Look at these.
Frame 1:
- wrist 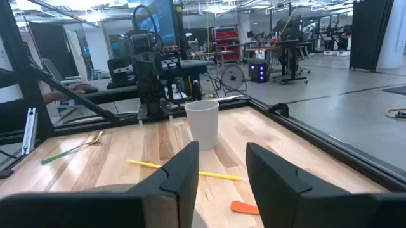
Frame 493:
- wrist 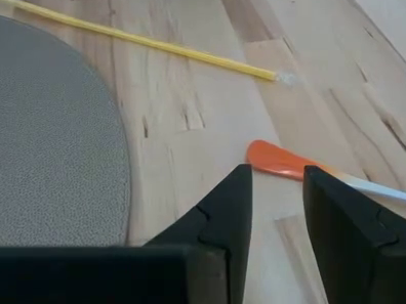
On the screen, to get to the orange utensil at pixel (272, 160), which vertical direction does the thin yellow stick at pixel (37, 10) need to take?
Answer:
Down
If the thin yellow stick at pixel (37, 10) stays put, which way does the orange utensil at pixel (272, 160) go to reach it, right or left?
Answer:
Left
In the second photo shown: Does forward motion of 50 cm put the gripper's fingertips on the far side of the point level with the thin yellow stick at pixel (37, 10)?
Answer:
Yep
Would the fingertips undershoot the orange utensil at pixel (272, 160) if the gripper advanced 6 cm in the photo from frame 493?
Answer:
Yep
